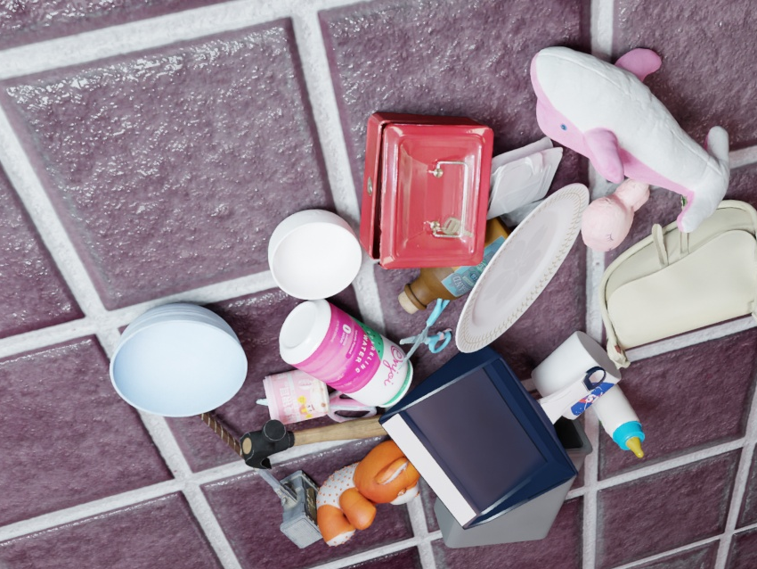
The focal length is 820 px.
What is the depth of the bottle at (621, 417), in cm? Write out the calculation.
Endpoints: (604, 393), (643, 457)
Real size: about 11.1 cm
Apparent size = sqrt((643 - 604)^2 + (457 - 393)^2) = 75 px
Depth = focal length * real size / apparent size = 820 * 11.1 / 75 = 121.4 cm
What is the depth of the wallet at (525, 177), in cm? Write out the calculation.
Endpoints: (487, 217), (562, 149)
Real size: about 11.6 cm
Apparent size = sqrt((562 - 487)^2 + (217 - 149)^2) = 101 px
Depth = focal length * real size / apparent size = 820 * 11.6 / 101 = 94.2 cm
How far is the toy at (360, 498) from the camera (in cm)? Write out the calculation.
Endpoints: (319, 530), (416, 468)
Real size: about 16.4 cm
Apparent size = sqrt((416 - 319)^2 + (530 - 468)^2) = 115 px
Depth = focal length * real size / apparent size = 820 * 16.4 / 115 = 116.9 cm
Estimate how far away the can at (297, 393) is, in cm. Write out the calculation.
Endpoints: (258, 400), (329, 400)
Real size: about 9.2 cm
Apparent size = 329 - 258 = 71 px
Depth = focal length * real size / apparent size = 820 * 9.2 / 71 = 106.3 cm
